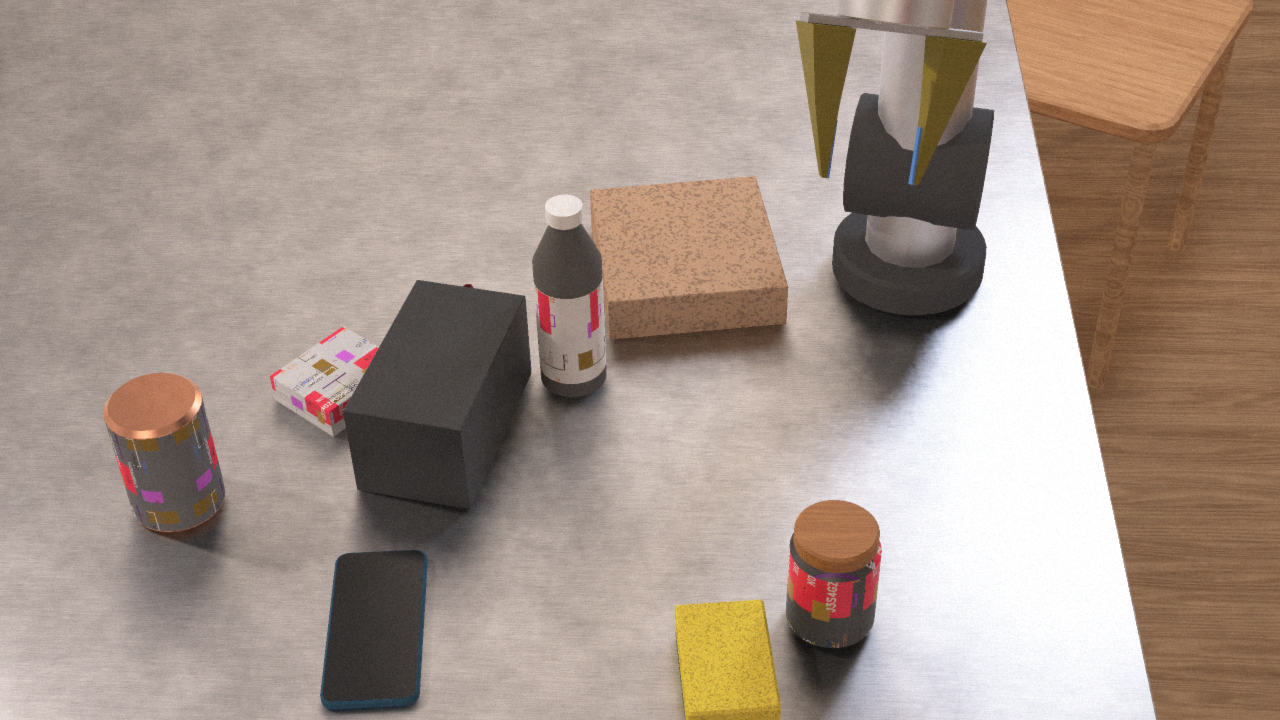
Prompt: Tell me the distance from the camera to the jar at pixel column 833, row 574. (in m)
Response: About 1.20 meters.

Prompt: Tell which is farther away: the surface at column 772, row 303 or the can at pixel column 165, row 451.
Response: The surface at column 772, row 303.

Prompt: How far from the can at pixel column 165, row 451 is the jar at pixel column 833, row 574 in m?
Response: About 0.51 meters.

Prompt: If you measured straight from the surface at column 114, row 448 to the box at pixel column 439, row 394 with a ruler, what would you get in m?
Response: About 0.25 meters.

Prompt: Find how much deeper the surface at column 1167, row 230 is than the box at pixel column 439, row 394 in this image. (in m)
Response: About 1.45 meters.

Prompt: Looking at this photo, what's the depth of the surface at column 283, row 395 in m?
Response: About 1.45 meters.

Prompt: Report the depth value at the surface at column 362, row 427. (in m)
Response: About 1.33 meters.

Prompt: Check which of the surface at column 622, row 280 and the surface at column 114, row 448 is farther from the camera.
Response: The surface at column 622, row 280.

